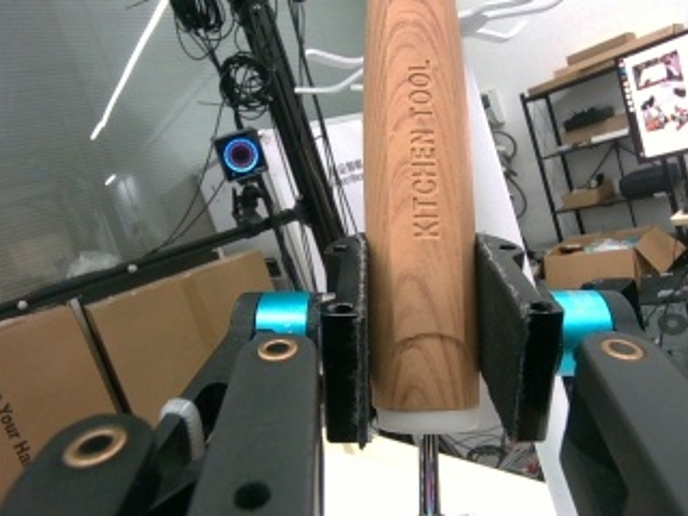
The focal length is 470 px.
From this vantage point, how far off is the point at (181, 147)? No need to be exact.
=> ~2.7 m.
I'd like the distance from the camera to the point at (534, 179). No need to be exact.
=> ~3.1 m.
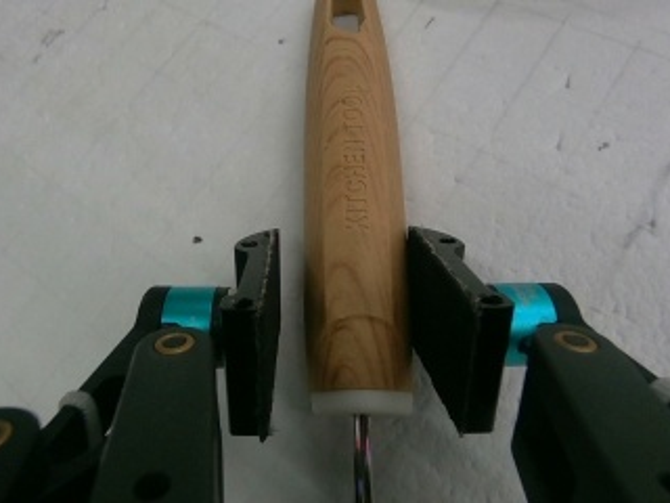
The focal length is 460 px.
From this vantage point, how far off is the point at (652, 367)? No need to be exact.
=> ~0.1 m.
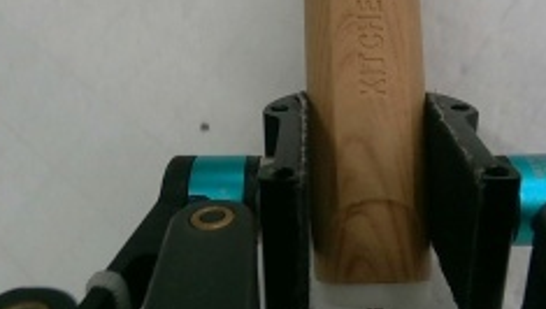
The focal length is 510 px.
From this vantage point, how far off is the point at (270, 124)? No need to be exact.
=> ~0.1 m.
